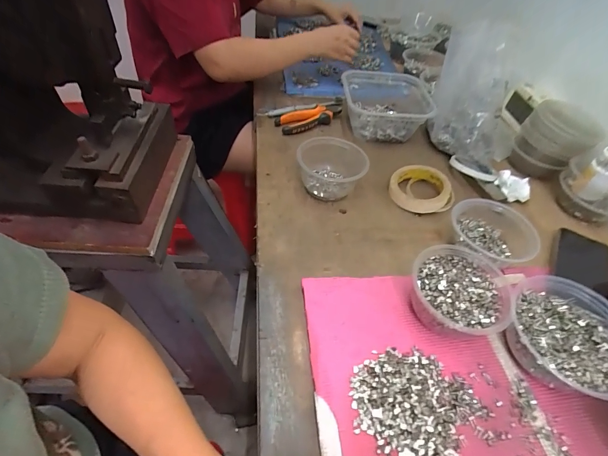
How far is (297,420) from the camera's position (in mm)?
342

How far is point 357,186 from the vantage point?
57.5 cm

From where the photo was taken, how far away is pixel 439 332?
0.41 meters

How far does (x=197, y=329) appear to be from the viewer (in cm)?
68.3

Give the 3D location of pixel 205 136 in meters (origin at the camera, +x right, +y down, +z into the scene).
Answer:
(-0.286, -0.265, 0.966)

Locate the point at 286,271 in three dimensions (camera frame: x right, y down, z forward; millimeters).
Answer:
(-24, 59, 457)

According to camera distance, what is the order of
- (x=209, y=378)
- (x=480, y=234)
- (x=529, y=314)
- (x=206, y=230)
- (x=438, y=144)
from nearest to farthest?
1. (x=529, y=314)
2. (x=480, y=234)
3. (x=438, y=144)
4. (x=209, y=378)
5. (x=206, y=230)

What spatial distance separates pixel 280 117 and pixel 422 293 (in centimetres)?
46.0

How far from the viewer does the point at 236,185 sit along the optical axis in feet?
3.71

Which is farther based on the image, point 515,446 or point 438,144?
point 438,144

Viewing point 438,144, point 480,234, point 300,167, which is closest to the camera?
point 480,234

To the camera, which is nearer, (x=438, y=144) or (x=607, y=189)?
(x=607, y=189)

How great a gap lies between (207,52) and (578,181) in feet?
2.40

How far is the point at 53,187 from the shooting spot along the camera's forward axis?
48.0 centimetres

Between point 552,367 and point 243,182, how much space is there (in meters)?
0.95

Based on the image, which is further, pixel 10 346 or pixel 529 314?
pixel 529 314

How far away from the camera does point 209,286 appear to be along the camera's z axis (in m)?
1.20

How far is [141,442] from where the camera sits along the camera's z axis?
31.1 cm

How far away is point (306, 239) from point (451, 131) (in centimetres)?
39.0

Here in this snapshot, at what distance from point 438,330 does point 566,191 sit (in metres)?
0.38

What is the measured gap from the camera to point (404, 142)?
68.4 cm

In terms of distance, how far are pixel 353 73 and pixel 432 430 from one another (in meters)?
0.65

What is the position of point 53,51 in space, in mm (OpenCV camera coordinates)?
(-302, -212, 402)
